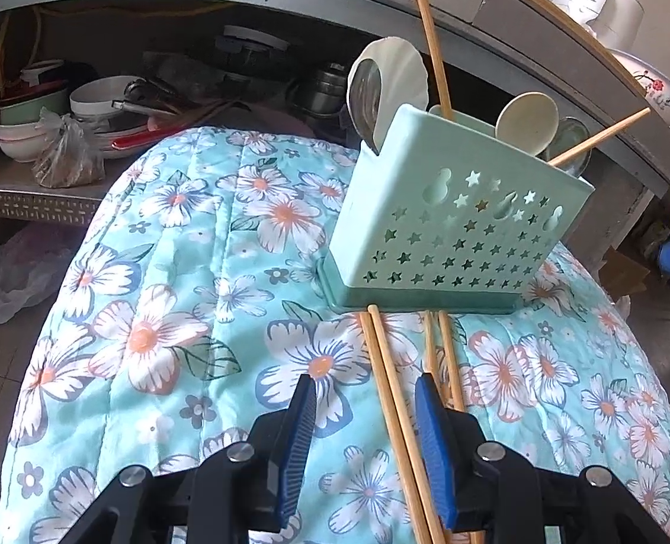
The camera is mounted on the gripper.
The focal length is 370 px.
Please give distance of the white ladle at <394, 78> from the mint utensil holder at <458, 232>. [cm] Answer in a sentence.
Answer:
I'd say 11.3 centimetres.
Please give distance of the cream spoon at <528, 123> from the floral quilt at <175, 286>. [cm] Answer in a sentence.
Answer:
I'd say 27.5 centimetres.
Please give distance of the point at <608, 330> from the point at <255, 71>. [cm] Answer in a sentence.
Answer:
I'd say 75.6 centimetres.
Please give distance of the point at <605, 118> from the point at <287, 269>. [cm] Answer in a sentence.
Answer:
I'd say 45.6 centimetres.
Please give distance of the point at <375, 477> from the point at <347, 498>. [cm] Answer in a sentence.
Answer:
I'd say 1.9 centimetres.
